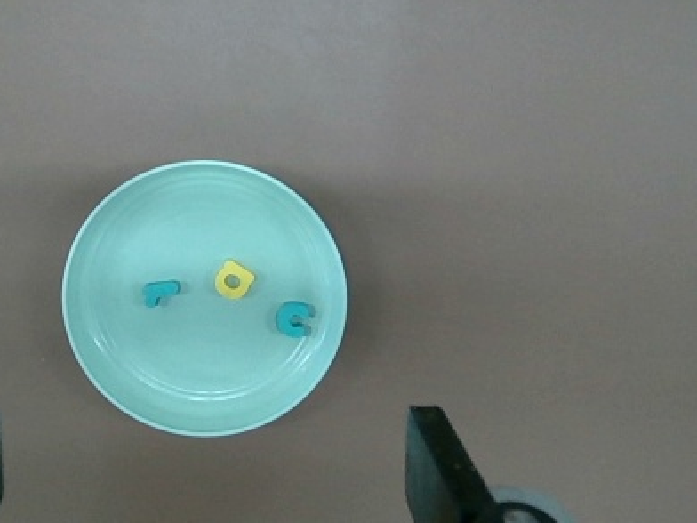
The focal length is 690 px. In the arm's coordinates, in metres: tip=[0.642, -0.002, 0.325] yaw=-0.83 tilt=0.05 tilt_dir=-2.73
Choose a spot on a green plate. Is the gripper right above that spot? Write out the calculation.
Green plate: pixel (191, 378)
Going straight down, the gripper lands at: (241, 188)
Error right in the image ~ -0.040 m
Error up in the image ~ -0.141 m
Image right, in the arm's axes = (cos(yaw), sin(yaw)) = (cos(-0.83), sin(-0.83)) = (0.675, -0.738)
Image up, in the arm's axes = (-sin(yaw), cos(yaw)) = (0.738, 0.675)
Move = error right * image right + error up * image up = -0.040 * (0.675, -0.738) + (-0.141) * (0.738, 0.675) = (-0.131, -0.066) m
Goal = tip + move = (0.642, -0.002) + (-0.131, -0.066) = (0.511, -0.068) m
Length of the move = sqrt((-0.131)**2 + (-0.066)**2) = 0.147 m
Lined up (within 0.02 m)? 0.147 >= 0.02, so no
